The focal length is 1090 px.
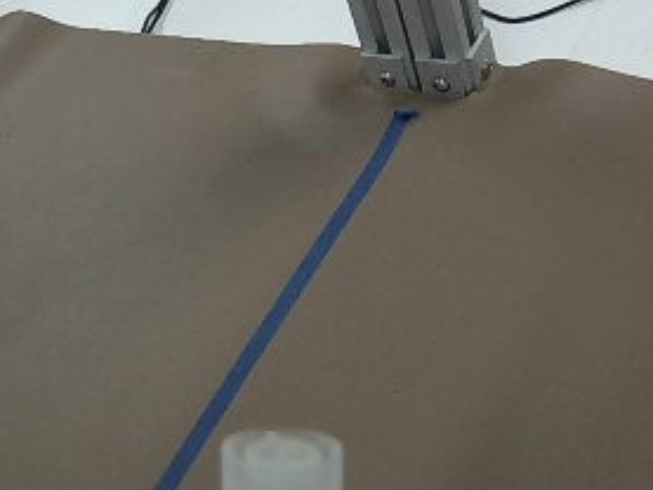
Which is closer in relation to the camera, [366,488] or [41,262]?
[366,488]

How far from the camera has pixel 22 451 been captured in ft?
1.692

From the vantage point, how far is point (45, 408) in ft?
1.739

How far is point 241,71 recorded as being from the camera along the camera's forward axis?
68.1 cm

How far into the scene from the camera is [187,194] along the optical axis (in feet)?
2.014

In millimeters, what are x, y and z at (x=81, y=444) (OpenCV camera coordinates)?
(-115, 94, 509)

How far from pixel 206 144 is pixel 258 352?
0.550 feet

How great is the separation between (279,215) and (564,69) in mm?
170

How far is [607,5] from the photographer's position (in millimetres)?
799

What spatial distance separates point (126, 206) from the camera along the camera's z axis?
62.1 centimetres

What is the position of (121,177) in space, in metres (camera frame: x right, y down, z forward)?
(-0.122, -0.040, 0.642)

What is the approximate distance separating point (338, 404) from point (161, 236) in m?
0.161

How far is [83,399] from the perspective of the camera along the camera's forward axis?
52.9cm

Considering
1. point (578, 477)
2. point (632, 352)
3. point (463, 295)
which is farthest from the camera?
point (463, 295)

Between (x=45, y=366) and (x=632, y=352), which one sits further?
(x=45, y=366)

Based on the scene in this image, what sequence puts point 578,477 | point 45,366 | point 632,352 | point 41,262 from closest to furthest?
point 578,477
point 632,352
point 45,366
point 41,262

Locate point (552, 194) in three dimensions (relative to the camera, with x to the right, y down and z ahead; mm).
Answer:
(107, -25, 539)

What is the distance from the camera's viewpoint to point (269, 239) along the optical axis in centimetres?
57.0

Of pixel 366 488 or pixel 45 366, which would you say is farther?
pixel 45 366

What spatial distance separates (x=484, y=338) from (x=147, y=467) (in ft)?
0.525

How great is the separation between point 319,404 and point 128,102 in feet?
0.949

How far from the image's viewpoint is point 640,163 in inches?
21.16

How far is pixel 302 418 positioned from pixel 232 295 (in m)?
0.088
